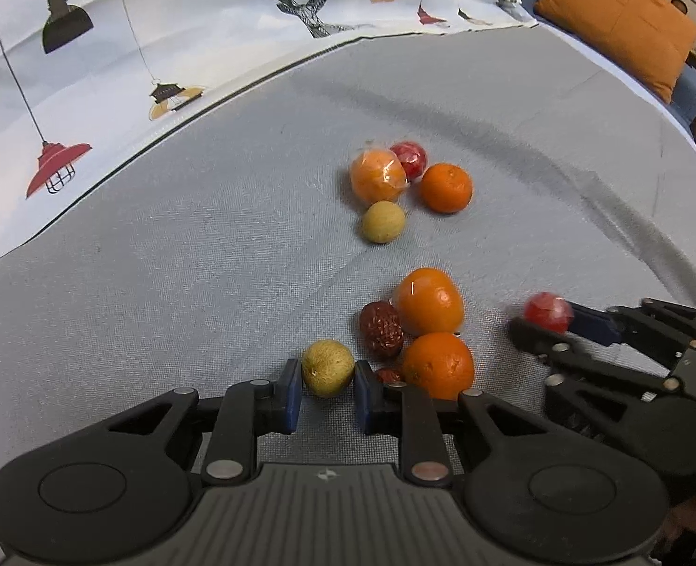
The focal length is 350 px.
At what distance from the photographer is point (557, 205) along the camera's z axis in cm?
24.6

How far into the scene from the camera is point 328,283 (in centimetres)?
19.8

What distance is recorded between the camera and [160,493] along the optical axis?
4.8 cm

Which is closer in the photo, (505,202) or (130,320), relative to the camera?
(130,320)

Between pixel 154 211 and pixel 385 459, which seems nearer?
pixel 385 459

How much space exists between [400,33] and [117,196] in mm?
417

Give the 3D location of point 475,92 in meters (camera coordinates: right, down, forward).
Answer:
(0.141, -0.205, 0.320)

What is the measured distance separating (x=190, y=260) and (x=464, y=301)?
0.544ft

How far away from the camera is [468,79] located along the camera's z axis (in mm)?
338

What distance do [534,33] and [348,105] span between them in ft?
2.103

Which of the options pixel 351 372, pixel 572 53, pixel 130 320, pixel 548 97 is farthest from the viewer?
pixel 572 53

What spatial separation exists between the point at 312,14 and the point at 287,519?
51.5 cm

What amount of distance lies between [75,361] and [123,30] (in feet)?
1.063

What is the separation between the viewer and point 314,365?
143mm

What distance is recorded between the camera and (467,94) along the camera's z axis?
12.35 inches

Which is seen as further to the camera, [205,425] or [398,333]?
[398,333]

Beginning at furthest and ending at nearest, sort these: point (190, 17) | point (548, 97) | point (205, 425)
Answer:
point (548, 97) > point (190, 17) > point (205, 425)

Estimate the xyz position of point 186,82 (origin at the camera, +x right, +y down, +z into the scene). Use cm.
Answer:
(-16.4, -20.8, 28.8)

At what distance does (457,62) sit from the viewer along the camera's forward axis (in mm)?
362

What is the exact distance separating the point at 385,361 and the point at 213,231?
5.17 inches

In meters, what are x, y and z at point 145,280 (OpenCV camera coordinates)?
(-0.122, -0.002, 0.186)

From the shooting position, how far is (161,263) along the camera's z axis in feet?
0.632

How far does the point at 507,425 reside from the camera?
0.262 feet
